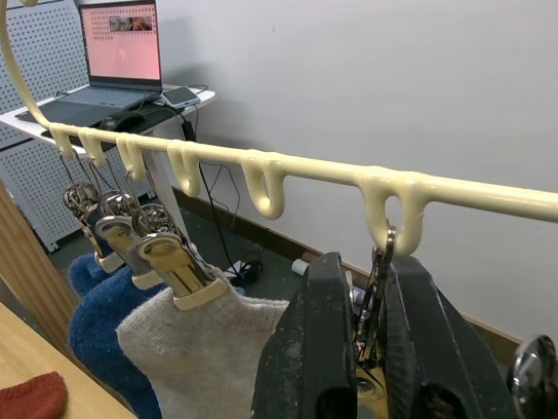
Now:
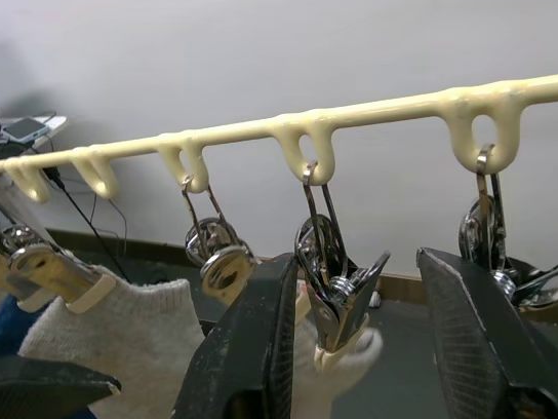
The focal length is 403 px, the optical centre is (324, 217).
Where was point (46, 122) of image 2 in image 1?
[198, 94]
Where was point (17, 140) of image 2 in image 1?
[172, 105]
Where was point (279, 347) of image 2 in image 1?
on the gripper
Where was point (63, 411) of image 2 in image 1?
moved
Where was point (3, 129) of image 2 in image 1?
[163, 93]
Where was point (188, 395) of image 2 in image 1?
on the gripper
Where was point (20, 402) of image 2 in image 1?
moved
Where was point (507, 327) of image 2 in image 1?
on the gripper
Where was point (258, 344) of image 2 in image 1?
on the gripper
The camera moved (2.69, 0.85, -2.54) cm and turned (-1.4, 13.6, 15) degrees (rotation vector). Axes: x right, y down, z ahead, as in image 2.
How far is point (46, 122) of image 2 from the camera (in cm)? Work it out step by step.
Same point in image 1: (198, 94)
Lens distortion: small
Without the rotation = (198, 94) rotated by (1.4, -13.6, -15) degrees = (47, 123)
Shift in x = 47 − 46 = 1 px, too small to triangulate
Estimated depth ≈ 97.8 cm
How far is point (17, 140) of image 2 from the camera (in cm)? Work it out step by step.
Same point in image 1: (172, 105)
Lens distortion: small
Without the rotation = (172, 105) rotated by (1.4, -13.6, -15) degrees = (18, 141)
Shift in x = 18 − 17 = 1 px, too small to triangulate
Estimated depth ≈ 90.7 cm
